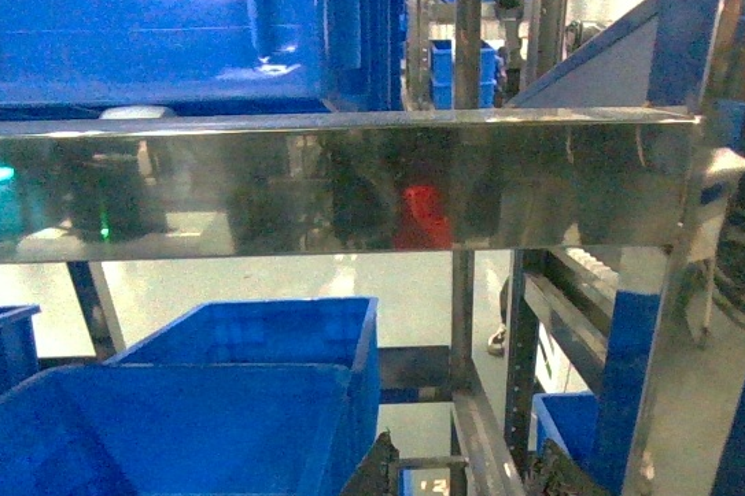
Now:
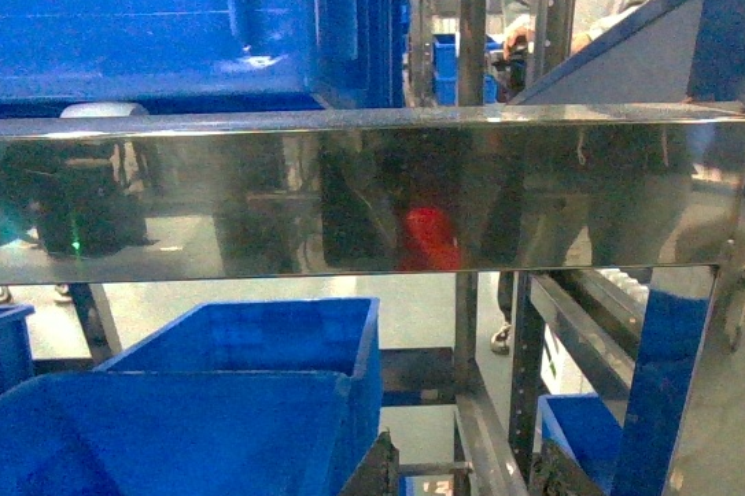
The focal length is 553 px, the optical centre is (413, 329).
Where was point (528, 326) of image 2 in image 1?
[523, 324]
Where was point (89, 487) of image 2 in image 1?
[98, 475]
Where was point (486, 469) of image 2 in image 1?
[482, 465]
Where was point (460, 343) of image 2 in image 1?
[456, 341]
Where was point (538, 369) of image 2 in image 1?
[533, 367]
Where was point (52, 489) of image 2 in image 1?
[62, 479]
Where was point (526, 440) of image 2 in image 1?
[521, 437]
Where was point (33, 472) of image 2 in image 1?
[44, 461]
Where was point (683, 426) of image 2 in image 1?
[645, 394]
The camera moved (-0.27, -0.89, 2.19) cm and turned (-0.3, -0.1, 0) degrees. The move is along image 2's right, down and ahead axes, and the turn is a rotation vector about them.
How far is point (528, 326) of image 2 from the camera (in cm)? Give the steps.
Match in image 1: (523, 324)
Lens distortion: small
With the camera's turn undone = (523, 324) rotated by (0.3, 0.1, 0) degrees = (524, 321)
Shift in y = 321 − 326 = -5 px, too small to triangulate
Depth by eye ≈ 94.1 cm
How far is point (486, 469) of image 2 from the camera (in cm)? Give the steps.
Match in image 1: (482, 465)
Lens distortion: small
With the camera's turn undone = (482, 465) rotated by (0.3, 0.1, 0) degrees = (483, 462)
Shift in y = 462 − 469 = -7 px, too small to triangulate
Depth by eye ≈ 72.1 cm
